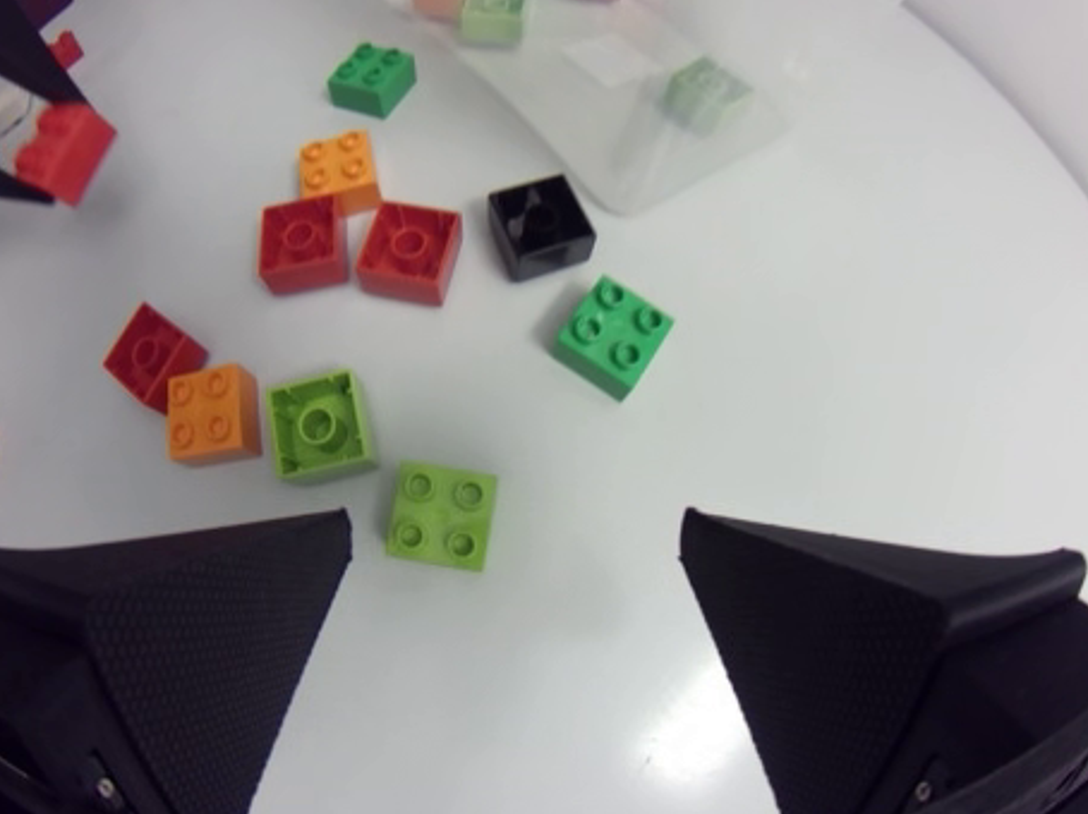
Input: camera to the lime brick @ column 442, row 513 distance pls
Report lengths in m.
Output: around 0.166 metres
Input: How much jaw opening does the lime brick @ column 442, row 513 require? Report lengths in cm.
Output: around 3.2 centimetres
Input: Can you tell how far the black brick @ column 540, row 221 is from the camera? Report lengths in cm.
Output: around 20.1 centimetres
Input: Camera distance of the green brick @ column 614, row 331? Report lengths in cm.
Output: around 18.8 centimetres
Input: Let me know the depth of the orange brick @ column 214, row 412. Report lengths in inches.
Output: around 6.8 inches
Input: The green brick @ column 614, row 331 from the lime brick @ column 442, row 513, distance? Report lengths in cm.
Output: around 8.5 centimetres
